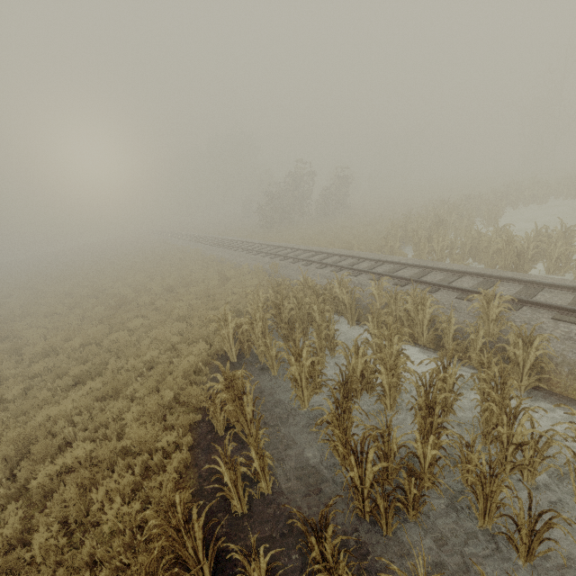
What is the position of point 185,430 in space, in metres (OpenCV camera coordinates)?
(-2.41, 3.37, 6.80)

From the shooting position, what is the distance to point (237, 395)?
554 centimetres

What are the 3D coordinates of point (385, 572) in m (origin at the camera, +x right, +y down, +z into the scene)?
(1.35, 3.93, 3.97)

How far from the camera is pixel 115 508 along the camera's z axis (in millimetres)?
4840

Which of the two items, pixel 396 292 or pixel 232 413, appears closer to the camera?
pixel 232 413

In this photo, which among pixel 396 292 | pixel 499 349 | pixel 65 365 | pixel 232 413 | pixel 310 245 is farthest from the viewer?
pixel 310 245

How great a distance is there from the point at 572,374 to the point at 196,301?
13.3 m

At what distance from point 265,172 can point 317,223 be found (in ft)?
81.8

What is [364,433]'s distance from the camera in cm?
391

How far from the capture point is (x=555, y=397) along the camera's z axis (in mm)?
6105

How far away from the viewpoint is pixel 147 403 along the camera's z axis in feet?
25.6

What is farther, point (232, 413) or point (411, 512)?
point (232, 413)

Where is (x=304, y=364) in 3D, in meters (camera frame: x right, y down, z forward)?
(0.37, 1.73, 6.46)

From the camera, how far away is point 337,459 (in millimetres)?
5230

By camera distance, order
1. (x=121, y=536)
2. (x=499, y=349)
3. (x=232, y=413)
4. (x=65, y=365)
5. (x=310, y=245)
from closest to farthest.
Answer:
(x=121, y=536), (x=232, y=413), (x=499, y=349), (x=65, y=365), (x=310, y=245)

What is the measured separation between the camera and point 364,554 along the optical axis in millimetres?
4191

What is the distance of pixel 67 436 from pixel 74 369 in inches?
116

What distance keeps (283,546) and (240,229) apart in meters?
34.6

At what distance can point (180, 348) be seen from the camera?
977 cm

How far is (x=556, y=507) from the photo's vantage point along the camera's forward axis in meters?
4.39

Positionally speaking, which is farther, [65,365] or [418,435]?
[65,365]
